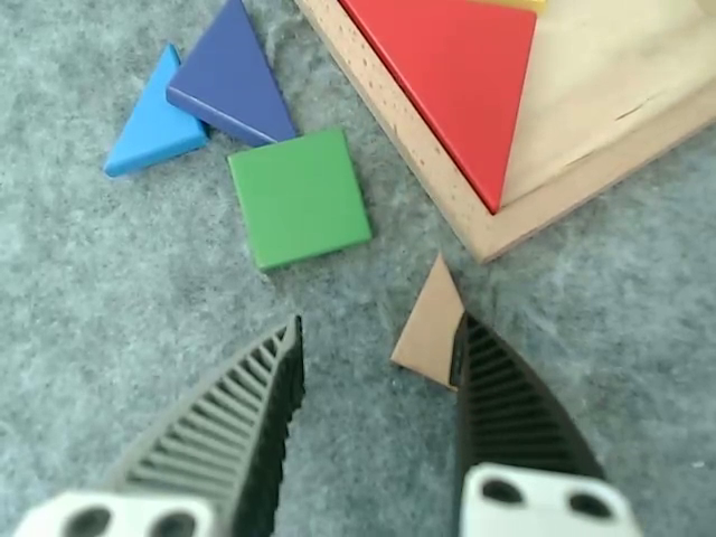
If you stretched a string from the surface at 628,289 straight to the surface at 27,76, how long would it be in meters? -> roughly 0.189 m
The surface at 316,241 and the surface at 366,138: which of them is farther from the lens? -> the surface at 366,138
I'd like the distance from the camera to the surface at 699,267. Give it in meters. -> roughly 0.139 m
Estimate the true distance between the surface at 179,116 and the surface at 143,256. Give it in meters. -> roughly 0.042 m
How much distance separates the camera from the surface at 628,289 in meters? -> roughly 0.138 m
